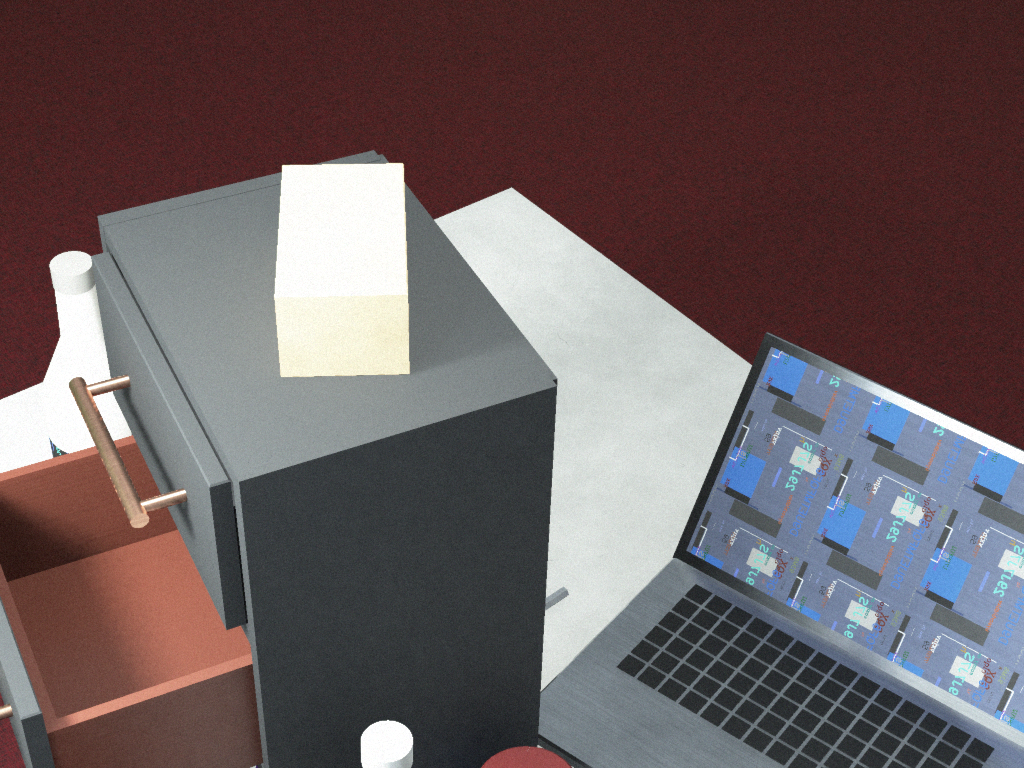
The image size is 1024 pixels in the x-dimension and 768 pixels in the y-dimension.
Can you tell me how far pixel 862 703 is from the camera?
1316mm

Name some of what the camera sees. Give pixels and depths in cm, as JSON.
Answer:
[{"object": "box", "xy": [342, 271], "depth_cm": 96.3}]

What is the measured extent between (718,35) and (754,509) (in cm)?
229.4

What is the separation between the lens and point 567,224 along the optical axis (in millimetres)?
3008

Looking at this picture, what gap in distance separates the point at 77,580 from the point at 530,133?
6.996 ft

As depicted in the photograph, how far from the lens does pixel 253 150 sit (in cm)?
316.2

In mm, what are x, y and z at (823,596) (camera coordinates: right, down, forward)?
(244, 166, 1365)

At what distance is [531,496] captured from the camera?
1029 mm

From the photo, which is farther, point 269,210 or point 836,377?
point 836,377

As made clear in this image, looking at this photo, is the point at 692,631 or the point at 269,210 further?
the point at 692,631

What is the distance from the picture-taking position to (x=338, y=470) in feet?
3.10

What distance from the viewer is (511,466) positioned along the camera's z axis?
1.00 meters

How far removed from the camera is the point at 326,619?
101.3 cm

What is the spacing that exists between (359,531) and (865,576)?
51.8cm

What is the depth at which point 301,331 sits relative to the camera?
96.1 centimetres

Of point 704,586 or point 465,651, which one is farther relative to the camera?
point 704,586

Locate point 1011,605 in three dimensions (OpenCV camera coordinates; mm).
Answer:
(370, 164, 1292)

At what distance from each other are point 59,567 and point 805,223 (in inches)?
79.92
